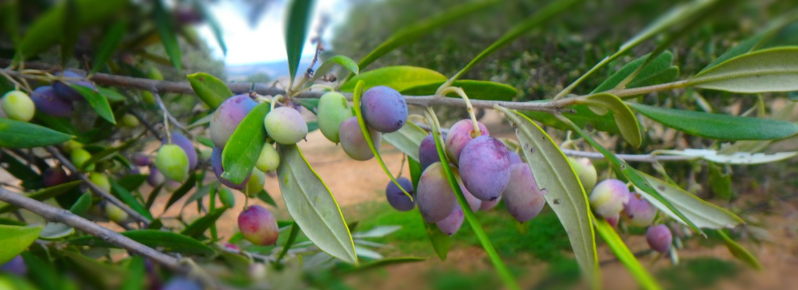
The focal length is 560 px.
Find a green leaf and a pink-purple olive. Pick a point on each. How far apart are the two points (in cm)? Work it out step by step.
Green leaf: pixel (559, 189), depth ≈ 18.1 cm
Pink-purple olive: pixel (484, 167), depth ≈ 17.2 cm
Difference in the image plane ≈ 2.7 cm
Depth difference = 18.1 − 17.2 = 0.9 cm
Total distance = √(difference in the image plane² + depth difference²) = √(2.7² + 0.9²) = 2.8 cm
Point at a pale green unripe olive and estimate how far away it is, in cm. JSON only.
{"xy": [333, 114], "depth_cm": 19.8}
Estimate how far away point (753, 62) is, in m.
0.18
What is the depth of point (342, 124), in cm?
19.7
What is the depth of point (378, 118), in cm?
18.5
